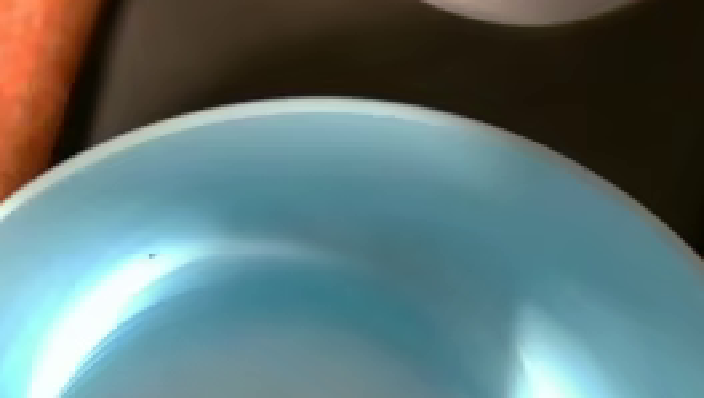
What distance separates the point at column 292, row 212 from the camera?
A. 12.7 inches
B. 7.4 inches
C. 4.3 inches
C. 4.3 inches

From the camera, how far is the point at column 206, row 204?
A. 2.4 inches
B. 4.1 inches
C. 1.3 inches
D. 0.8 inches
B. 4.1 inches

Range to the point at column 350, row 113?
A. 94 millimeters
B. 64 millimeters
A. 94 millimeters

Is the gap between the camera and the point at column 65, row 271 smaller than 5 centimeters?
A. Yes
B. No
B. No

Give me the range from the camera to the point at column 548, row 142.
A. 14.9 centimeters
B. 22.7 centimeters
A. 14.9 centimeters

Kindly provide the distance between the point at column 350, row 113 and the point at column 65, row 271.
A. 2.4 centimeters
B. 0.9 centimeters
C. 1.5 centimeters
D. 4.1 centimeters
D. 4.1 centimeters

